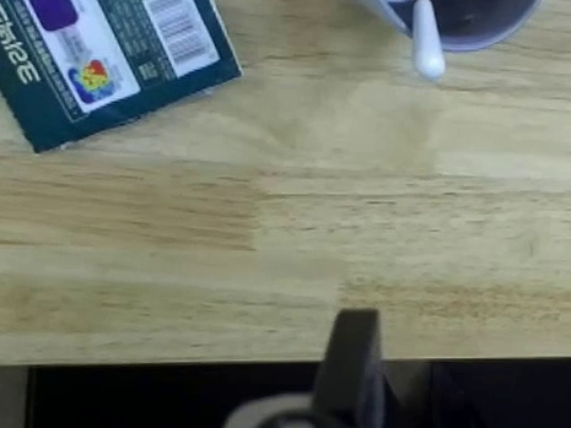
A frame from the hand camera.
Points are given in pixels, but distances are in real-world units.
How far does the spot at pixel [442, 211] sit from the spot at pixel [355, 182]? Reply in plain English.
Straight-line distance, the spot at pixel [355, 182] to the spot at pixel [442, 211]: 5.8 centimetres.
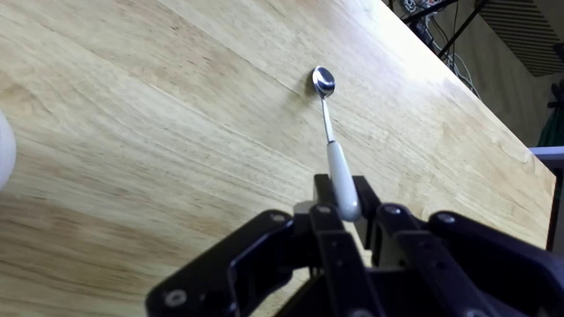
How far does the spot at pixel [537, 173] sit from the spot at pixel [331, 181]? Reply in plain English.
Straight-line distance, the spot at pixel [331, 181] to the spot at pixel [537, 173]: 51.3 centimetres.
